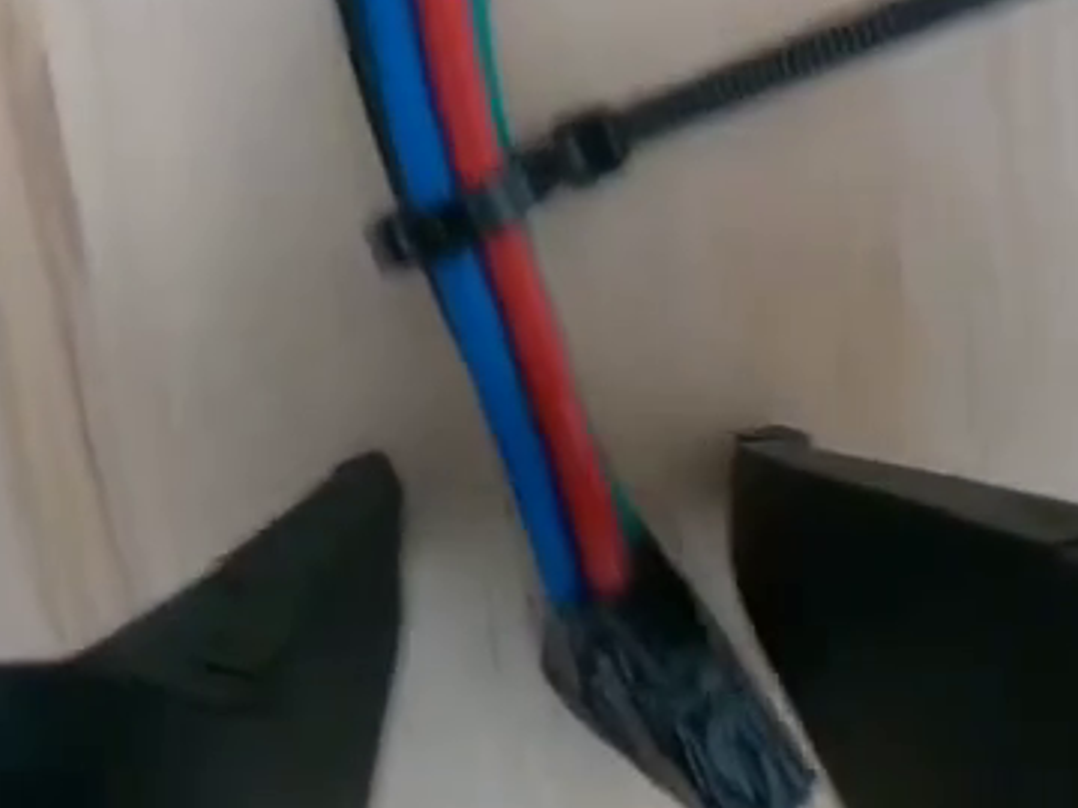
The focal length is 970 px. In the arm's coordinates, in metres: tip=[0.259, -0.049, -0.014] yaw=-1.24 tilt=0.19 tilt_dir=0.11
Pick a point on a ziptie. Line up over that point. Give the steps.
Ziptie: pixel (540, 169)
Where the gripper would land: (563, 469)
Error right in the picture ≈ -0.004 m
Error up in the picture ≈ 0.034 m
Picture right, in the arm's axes = (cos(yaw), sin(yaw)) = (cos(-1.24), sin(-1.24)) = (0.325, -0.946)
Picture up, in the arm's axes = (-sin(yaw), cos(yaw)) = (0.946, 0.325)
Move = error right * picture right + error up * picture up = -0.004 * (0.325, -0.946) + 0.034 * (0.946, 0.325) = (0.031, 0.015) m
Goal = tip + move = (0.259, -0.049) + (0.031, 0.015) = (0.290, -0.034) m
Length of the move = sqrt(0.031^2 + 0.015^2) = 0.034 m
Lined up before the move (within 0.02 m)? 0.034 >= 0.02, so no
